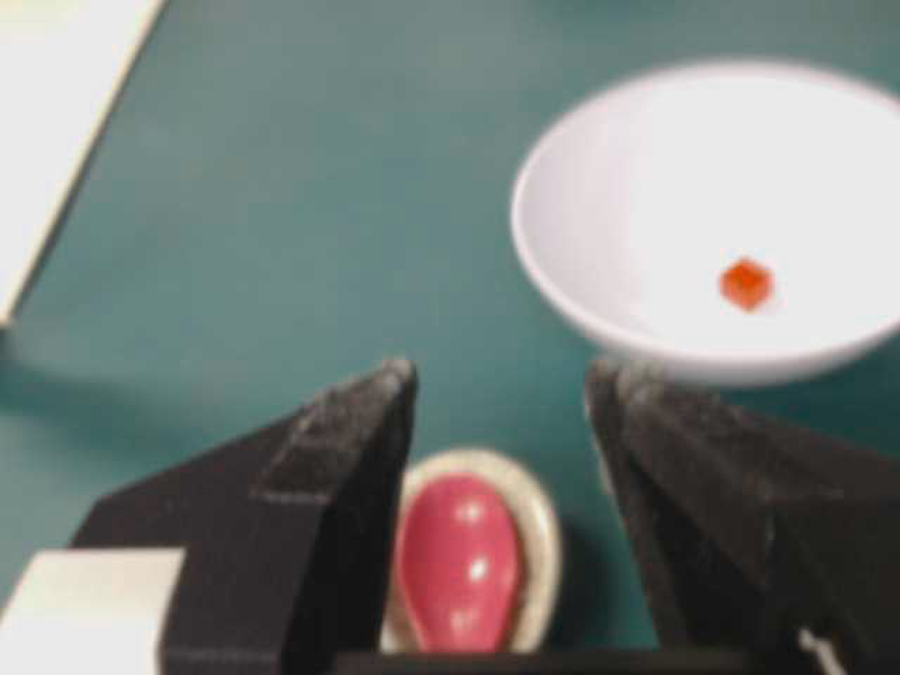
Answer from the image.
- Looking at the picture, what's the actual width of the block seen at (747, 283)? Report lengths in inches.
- 0.7 inches
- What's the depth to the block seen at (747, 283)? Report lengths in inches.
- 14.3 inches
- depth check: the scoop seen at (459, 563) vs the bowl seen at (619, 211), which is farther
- the bowl
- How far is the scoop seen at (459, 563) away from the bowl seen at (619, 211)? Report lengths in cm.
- 17.8 centimetres
